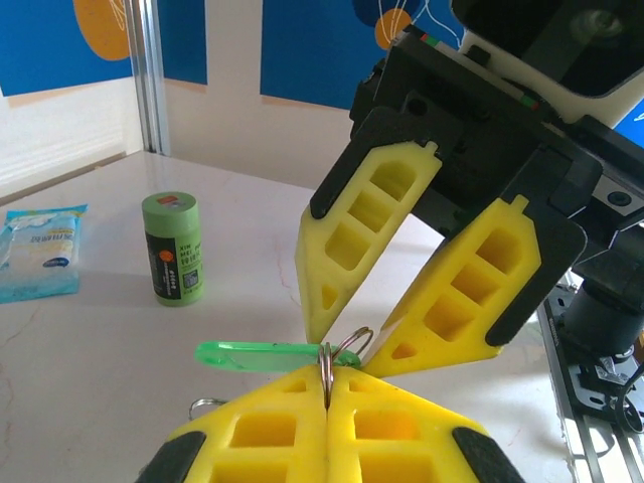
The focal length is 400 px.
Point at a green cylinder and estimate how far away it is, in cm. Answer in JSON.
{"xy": [171, 213], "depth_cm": 35.3}
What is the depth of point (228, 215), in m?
0.581
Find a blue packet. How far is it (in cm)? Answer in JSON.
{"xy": [38, 238], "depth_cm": 45.3}
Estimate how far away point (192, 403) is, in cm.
31.1
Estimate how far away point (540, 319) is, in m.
0.445
